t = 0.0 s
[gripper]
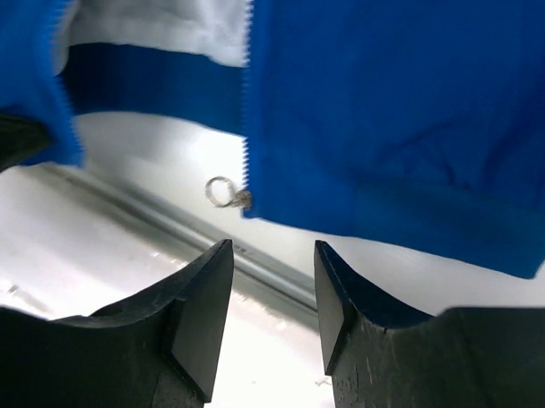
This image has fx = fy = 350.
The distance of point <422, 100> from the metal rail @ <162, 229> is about 0.20 m.
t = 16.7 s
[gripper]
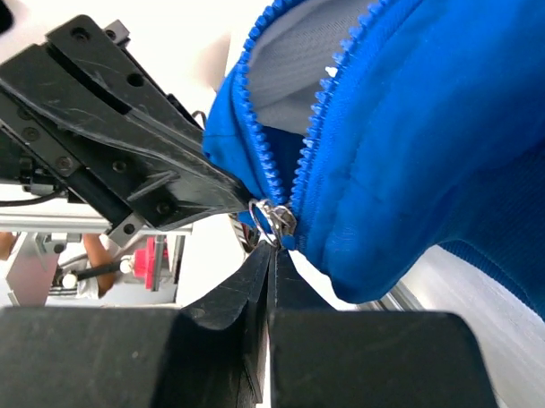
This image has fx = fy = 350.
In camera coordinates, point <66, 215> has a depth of 0.69 m.
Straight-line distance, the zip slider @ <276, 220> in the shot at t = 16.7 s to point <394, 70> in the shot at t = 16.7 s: 0.06 m.
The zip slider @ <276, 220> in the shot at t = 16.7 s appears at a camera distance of 0.12 m.
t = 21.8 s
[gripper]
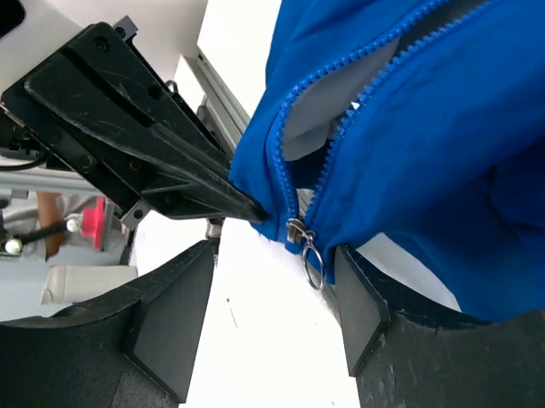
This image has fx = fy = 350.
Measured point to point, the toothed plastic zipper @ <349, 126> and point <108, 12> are 0.63 m apart.
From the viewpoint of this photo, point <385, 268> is 0.22 m away.
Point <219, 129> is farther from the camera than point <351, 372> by 0.36 m.
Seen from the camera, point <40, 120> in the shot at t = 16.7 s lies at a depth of 0.17 m.
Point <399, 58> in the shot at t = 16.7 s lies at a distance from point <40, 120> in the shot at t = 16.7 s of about 0.16 m.
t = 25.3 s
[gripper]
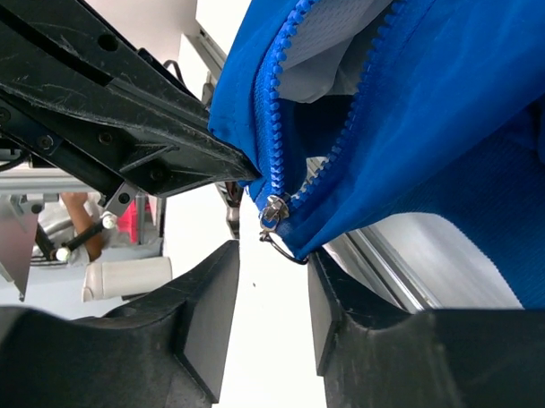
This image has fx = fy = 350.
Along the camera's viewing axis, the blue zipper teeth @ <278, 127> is 0.12 m out.
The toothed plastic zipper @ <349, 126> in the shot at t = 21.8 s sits 0.13 m from the camera.
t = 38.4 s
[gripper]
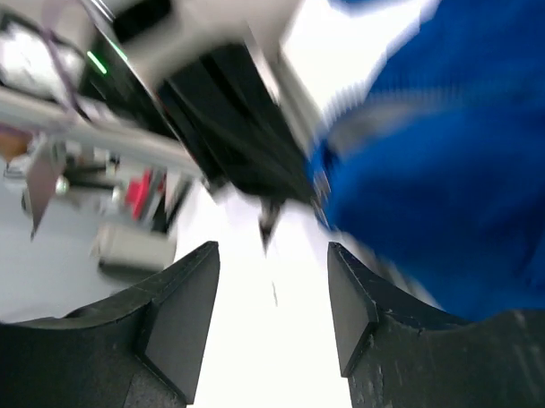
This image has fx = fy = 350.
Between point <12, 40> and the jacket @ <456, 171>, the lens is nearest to the jacket @ <456, 171>.
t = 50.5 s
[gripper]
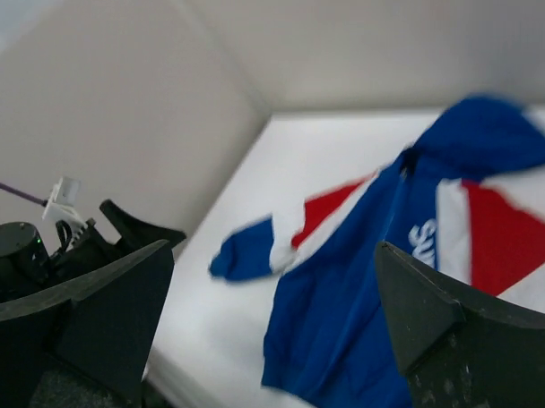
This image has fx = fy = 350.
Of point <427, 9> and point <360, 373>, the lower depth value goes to point <360, 373>.
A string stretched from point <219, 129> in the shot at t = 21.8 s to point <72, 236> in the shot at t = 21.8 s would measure 1.14 m.
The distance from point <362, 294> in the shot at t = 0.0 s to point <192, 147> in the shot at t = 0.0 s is 0.17 m.
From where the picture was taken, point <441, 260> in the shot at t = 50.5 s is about 0.51 m away.
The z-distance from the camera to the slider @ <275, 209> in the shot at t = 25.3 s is 0.13 m.
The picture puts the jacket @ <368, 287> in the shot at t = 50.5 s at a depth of 0.54 m.
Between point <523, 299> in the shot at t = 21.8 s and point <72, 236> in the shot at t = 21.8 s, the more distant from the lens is point <72, 236> in the shot at t = 21.8 s.
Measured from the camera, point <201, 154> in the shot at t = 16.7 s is 0.15 m away.
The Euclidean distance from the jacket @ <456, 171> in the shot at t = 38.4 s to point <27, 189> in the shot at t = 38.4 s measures 0.84 m.
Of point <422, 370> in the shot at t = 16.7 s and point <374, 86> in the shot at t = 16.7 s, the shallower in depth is point <422, 370> in the shot at t = 16.7 s.
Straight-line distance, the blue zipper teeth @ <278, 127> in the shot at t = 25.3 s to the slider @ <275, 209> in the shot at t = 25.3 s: 0.03 m.
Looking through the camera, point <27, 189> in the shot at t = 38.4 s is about 0.75 m away.
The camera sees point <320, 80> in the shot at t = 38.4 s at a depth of 0.48 m.
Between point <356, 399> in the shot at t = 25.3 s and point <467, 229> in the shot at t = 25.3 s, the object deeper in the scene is point <467, 229> in the shot at t = 25.3 s.
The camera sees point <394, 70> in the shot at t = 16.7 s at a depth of 0.08 m.
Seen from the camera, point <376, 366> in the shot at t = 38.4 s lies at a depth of 0.07 m.
